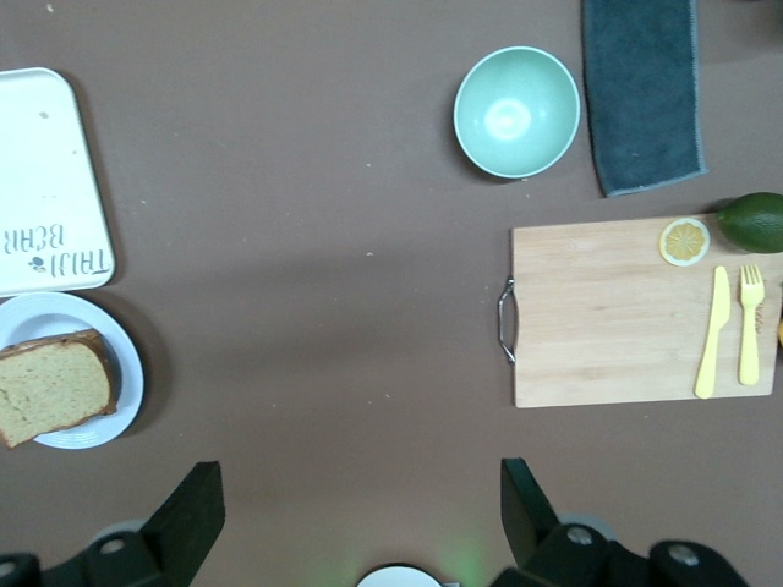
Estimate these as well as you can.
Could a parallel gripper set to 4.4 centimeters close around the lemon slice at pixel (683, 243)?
no
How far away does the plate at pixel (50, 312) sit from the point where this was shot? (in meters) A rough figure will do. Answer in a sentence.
Relative to the camera, the plate at pixel (50, 312) sits at a depth of 0.60 meters.
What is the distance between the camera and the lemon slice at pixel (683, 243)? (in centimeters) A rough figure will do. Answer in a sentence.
Seen from the camera, the lemon slice at pixel (683, 243) lies at a depth of 57 centimeters.
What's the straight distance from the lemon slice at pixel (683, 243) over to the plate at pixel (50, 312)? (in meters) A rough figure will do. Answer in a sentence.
The lemon slice at pixel (683, 243) and the plate at pixel (50, 312) are 0.80 meters apart.
